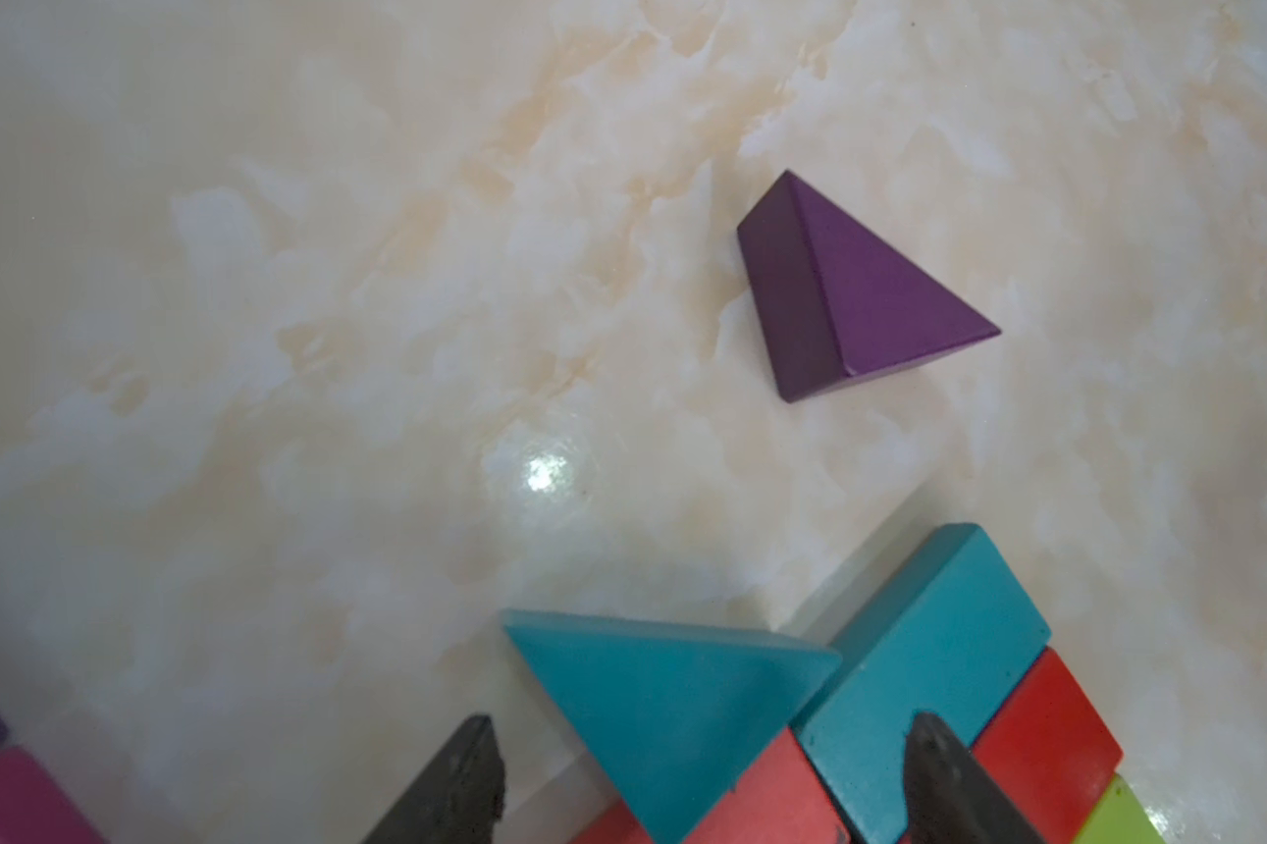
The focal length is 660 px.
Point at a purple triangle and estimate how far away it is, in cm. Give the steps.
Pixel: (856, 312)
Edges: (781, 395), (892, 248)
Size in the image = sqrt((892 - 781)^2 + (395 - 248)^2) = 184 px
Real size ≈ 3.8 cm
Depth = focal length * real size / size in the image = 660 * 3.8 / 184 = 13.6 cm
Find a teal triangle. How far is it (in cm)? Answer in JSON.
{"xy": [679, 701], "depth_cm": 10.5}
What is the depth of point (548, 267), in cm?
14.2
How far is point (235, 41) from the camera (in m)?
0.130
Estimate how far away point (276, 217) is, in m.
0.126
